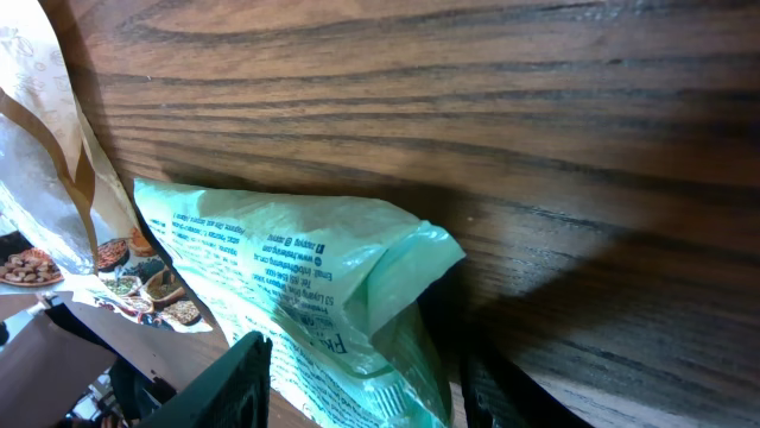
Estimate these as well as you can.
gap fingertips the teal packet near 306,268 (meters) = 0.030
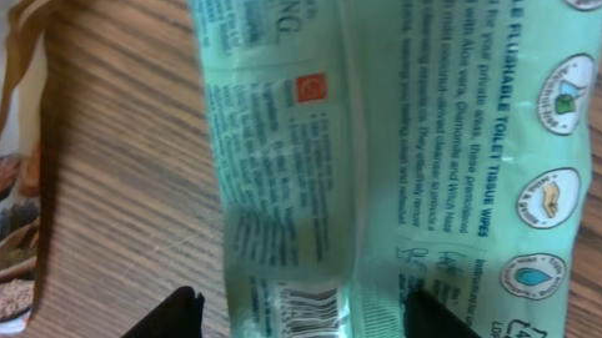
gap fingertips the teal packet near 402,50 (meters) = 0.062
